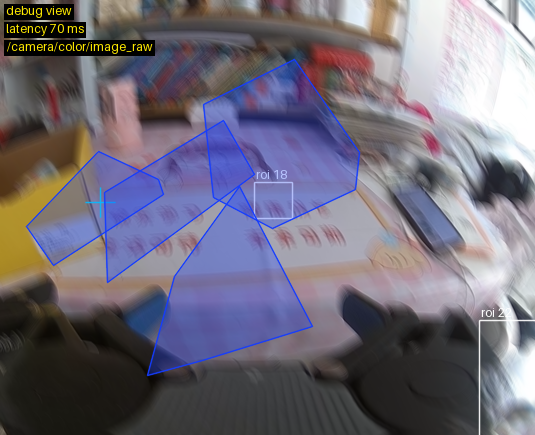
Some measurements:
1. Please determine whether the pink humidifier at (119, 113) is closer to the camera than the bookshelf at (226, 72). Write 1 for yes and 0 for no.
1
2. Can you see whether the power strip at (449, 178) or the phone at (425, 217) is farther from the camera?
The power strip
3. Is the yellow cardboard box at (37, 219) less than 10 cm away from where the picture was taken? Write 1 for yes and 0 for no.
0
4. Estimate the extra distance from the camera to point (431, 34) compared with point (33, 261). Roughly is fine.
Approximately 59 cm
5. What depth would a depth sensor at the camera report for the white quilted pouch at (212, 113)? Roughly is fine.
Approximately 65 cm
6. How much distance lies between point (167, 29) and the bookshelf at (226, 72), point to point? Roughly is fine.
Approximately 25 cm
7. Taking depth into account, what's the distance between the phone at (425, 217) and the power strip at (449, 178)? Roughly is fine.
Approximately 20 cm
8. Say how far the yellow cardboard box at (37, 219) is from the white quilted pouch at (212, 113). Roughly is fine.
Approximately 51 cm
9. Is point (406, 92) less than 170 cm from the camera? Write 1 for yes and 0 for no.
1
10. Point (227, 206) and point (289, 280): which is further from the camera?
Point (227, 206)
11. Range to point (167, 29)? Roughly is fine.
Approximately 63 cm
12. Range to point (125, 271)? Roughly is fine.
Approximately 28 cm
